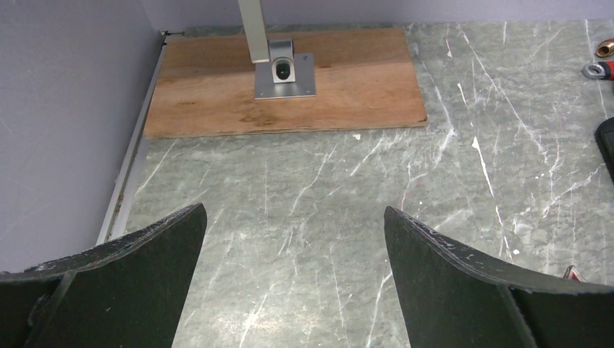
How far left or right of the fingertips is the wooden board located at column 205, row 104? Tell me briefly.
=> About 15.9 cm to the left.
How much lateral travel brings the tool tip in line with the metal stand located at column 284, row 80? Tell me briefly.
=> From here, 3.1 cm to the left.
Forward distance along the gripper's pointing direction, fingertips to the wooden board located at column 205, row 104? Tell me briefly.
=> 32.6 cm along the approach axis.
Determine the axial distance between the fingertips and the metal stand located at column 284, row 80. Tell me briefly.
=> 34.4 cm along the approach axis.
